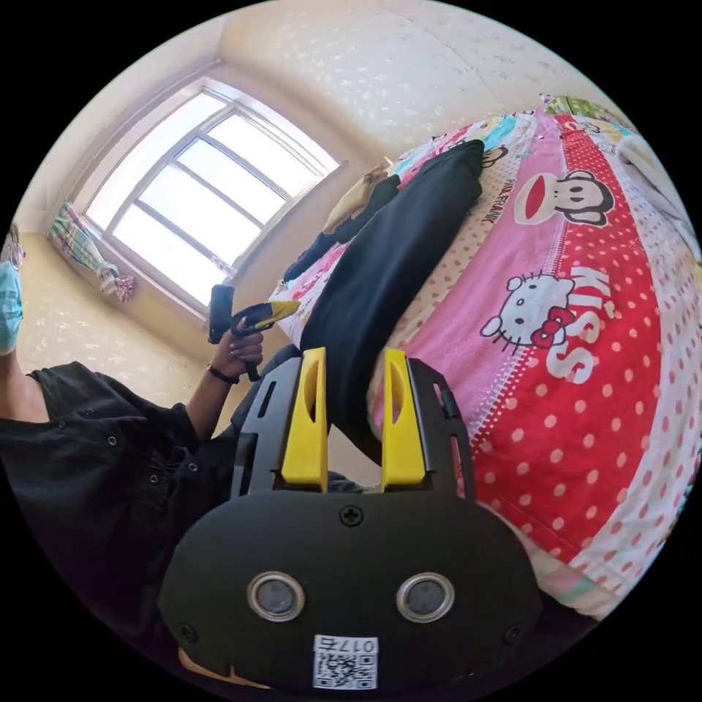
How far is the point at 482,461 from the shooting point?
0.343 feet

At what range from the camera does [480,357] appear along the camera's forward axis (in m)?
0.140

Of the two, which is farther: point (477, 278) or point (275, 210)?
point (275, 210)

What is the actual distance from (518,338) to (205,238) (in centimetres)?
205.7

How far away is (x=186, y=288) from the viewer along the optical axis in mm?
1337

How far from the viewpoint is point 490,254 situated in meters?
0.185

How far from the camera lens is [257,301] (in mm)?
1514

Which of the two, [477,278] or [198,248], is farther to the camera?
[198,248]

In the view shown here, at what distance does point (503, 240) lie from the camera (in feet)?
0.592

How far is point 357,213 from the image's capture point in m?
0.568

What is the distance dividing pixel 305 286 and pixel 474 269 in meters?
0.559

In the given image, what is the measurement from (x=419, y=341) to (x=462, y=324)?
0.045 m

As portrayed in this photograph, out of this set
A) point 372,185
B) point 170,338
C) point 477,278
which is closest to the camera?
point 477,278

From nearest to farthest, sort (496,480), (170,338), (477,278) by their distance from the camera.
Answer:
(496,480)
(477,278)
(170,338)

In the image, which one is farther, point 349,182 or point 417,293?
point 349,182

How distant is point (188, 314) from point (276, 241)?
2.996 feet

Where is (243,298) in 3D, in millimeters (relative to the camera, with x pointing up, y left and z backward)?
(486, 873, -1469)

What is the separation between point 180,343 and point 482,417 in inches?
74.38

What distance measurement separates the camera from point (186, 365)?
1.210 metres

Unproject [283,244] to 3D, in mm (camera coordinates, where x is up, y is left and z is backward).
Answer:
(933, 563, -1461)

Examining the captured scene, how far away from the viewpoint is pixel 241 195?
4.215 feet

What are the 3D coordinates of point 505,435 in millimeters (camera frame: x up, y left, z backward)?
(-47, -95, -101)

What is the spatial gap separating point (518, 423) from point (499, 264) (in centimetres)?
16.4
